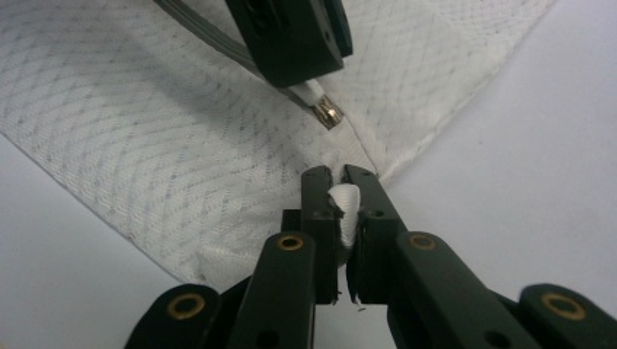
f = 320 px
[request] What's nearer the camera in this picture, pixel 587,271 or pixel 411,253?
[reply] Pixel 411,253.
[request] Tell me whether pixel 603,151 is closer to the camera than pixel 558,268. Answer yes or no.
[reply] No.
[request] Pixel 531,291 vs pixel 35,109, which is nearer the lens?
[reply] Pixel 531,291.
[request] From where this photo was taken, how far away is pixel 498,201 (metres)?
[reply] 0.143 m.
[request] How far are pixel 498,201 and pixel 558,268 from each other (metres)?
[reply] 0.037 m.
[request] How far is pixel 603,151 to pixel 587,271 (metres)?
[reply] 0.064 m.
